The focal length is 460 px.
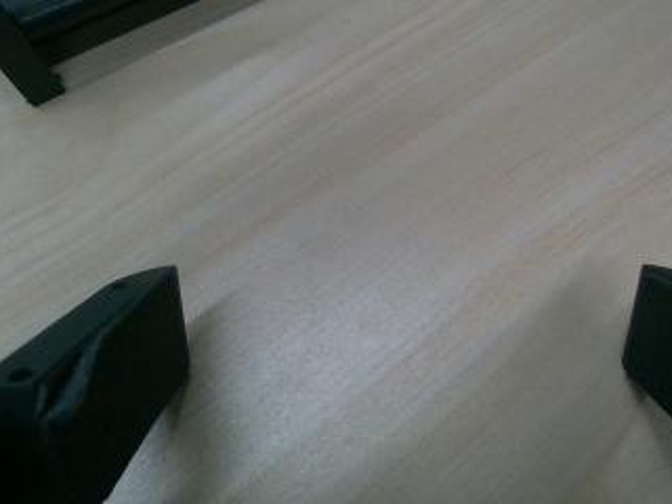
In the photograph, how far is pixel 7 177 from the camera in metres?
0.160

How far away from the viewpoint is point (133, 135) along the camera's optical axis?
0.164 metres

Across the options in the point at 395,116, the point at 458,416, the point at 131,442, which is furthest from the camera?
the point at 395,116

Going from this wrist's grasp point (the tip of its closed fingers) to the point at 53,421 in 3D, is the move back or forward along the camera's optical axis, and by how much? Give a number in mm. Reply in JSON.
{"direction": "back", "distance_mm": 53}

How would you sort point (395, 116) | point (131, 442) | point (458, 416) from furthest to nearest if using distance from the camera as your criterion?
point (395, 116), point (458, 416), point (131, 442)

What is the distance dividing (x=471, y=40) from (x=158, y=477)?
17.6 centimetres

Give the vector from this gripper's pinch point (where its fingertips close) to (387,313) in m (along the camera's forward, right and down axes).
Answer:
(0.017, -0.001, 0.010)

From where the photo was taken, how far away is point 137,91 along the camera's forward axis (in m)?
0.174

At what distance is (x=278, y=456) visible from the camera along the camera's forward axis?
115mm

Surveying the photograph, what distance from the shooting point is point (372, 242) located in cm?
14.0

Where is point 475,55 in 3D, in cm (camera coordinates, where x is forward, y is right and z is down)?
(17.1, 5.3, -7.5)

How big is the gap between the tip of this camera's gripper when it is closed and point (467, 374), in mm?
33

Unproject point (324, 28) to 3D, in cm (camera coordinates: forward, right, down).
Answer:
(18.2, -0.4, -8.9)

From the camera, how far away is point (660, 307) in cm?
8.2

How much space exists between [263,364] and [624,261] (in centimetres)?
11.0

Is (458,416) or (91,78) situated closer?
(458,416)

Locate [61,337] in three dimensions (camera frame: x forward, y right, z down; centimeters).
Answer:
(6.8, -4.0, 1.2)

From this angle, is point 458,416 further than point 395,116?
No

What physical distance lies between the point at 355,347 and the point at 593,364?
0.064 m

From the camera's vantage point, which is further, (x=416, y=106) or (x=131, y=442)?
(x=416, y=106)

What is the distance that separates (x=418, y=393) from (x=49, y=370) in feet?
0.283

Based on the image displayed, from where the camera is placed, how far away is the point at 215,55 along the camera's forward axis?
0.588 feet

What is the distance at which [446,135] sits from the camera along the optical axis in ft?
0.509

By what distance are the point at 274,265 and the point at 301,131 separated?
0.052m

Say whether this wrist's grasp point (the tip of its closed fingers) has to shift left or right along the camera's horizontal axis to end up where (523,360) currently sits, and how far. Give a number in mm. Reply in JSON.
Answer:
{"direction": "right", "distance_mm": 36}

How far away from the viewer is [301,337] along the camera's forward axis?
0.128 metres

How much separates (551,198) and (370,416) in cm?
8.8
